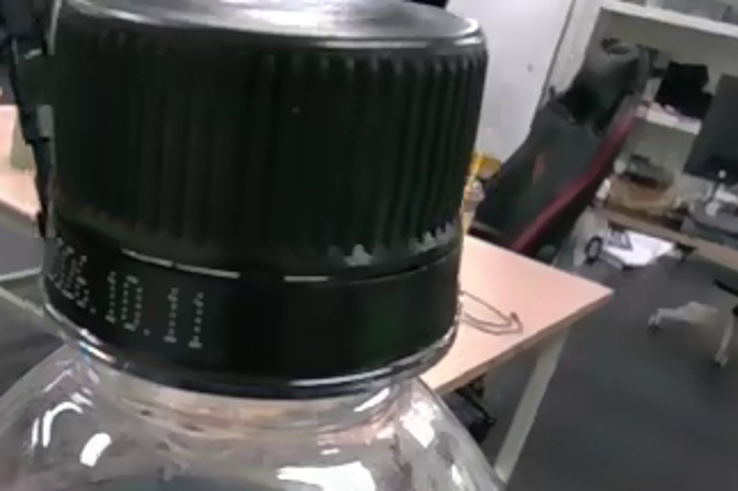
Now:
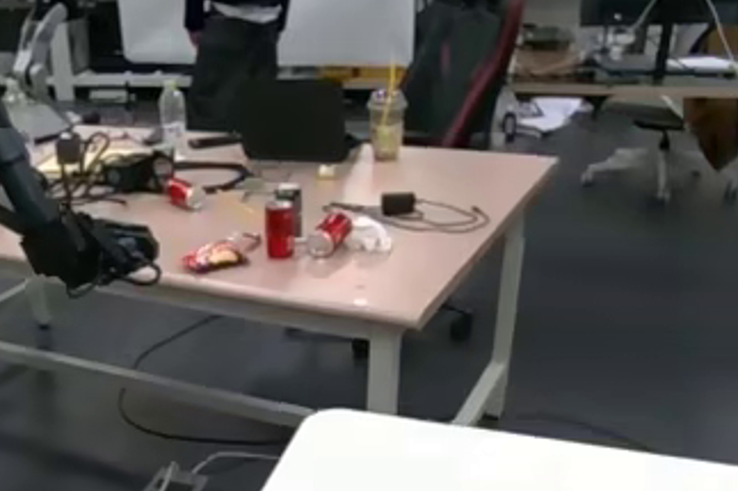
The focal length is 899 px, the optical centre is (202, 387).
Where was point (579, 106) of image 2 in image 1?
[669, 250]
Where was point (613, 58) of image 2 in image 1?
[707, 212]
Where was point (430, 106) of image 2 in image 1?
[512, 206]
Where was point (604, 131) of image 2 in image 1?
[684, 280]
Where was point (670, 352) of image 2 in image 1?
out of view
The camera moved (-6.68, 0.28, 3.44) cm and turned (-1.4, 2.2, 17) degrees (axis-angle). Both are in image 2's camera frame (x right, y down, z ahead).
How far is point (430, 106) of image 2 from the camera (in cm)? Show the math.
Match in image 1: (512, 206)
Lens distortion: small
With the camera's turn undone = (512, 206) rotated by (1.4, -2.2, -17) degrees = (407, 108)
Shift in x = 407 - 430 = -23 px
Pixels from centre = 407 - 202 = 205 px
Depth = (focal length * move right - pixels from centre * move ahead) / shift = (899 * (-6.68) - 205 * 3.44) / (-23) = (-6005.32 - 705.2) / (-23) = -6710.52 / (-23) = 291.8 cm
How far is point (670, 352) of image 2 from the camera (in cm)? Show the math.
Match in image 1: out of view, so can't triangulate
Estimated depth ~ 286.2 cm
